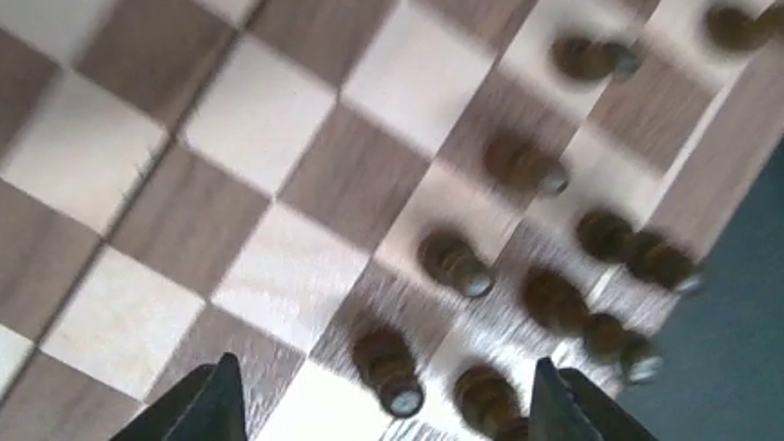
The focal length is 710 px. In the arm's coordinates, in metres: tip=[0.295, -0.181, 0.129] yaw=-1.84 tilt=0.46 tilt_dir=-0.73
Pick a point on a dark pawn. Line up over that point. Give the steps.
Dark pawn: pixel (385, 362)
Spot straight below the gripper: (316, 274)
Offset right in the picture ≈ 0.016 m
Offset up in the picture ≈ -0.020 m
Picture right, in the arm's axes = (cos(yaw), sin(yaw)) = (cos(-1.84), sin(-1.84)) = (-0.266, -0.964)
Picture up, in the arm's axes = (-sin(yaw), cos(yaw)) = (0.964, -0.266)
Move = offset right × picture right + offset up × picture up = 0.016 × (-0.266, -0.964) + (-0.020) × (0.964, -0.266) = (-0.024, -0.010) m
Goal = tip + move = (0.295, -0.181) + (-0.024, -0.010) = (0.271, -0.191) m
Distance to move = √((-0.024)² + (-0.010)²) = 0.026 m
Lined up to begin with (within 0.02 m)? 0.026 ≥ 0.02, so no
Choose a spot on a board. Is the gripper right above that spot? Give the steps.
Board: pixel (155, 120)
Spot straight below the gripper: (316, 274)
Offset right in the picture ≈ -0.040 m
Offset up in the picture ≈ 0.039 m
Picture right, in the arm's axes = (cos(yaw), sin(yaw)) = (cos(-1.84), sin(-1.84)) = (-0.266, -0.964)
Picture up, in the arm's axes = (-sin(yaw), cos(yaw)) = (0.964, -0.266)
Move = offset right × picture right + offset up × picture up = -0.040 × (-0.266, -0.964) + 0.039 × (0.964, -0.266) = (0.048, 0.028) m
Goal = tip + move = (0.295, -0.181) + (0.048, 0.028) = (0.343, -0.153) m
Distance to move = √(0.048² + 0.028²) = 0.056 m
Lined up (within 0.02 m)? 0.056 ≥ 0.02, so no
